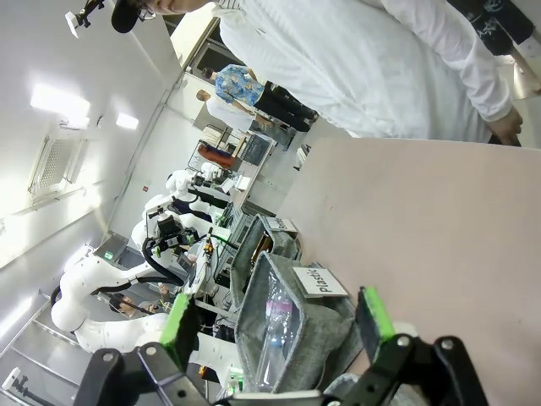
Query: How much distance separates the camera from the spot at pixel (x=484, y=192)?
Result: 31.7 centimetres.
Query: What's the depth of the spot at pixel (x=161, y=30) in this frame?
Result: Roughly 355.7 centimetres from the viewpoint.
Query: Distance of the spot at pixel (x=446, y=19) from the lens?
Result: Its depth is about 39.8 centimetres.
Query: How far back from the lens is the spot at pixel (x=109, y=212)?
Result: Its depth is about 485.4 centimetres.
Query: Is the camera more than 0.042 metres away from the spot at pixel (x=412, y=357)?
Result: Yes
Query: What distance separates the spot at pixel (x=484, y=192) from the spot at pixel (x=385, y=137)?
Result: Roughly 35.5 centimetres in a straight line.
